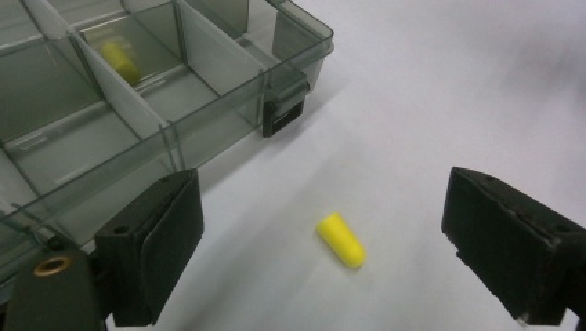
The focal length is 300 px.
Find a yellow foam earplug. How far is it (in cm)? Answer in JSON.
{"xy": [340, 240], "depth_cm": 12.9}
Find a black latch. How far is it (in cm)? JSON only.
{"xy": [284, 115], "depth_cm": 15.1}
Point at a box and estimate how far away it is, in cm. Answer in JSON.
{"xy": [104, 117], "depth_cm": 14.9}
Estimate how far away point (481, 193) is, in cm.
7.4
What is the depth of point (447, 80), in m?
0.219
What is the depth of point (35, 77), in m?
0.121
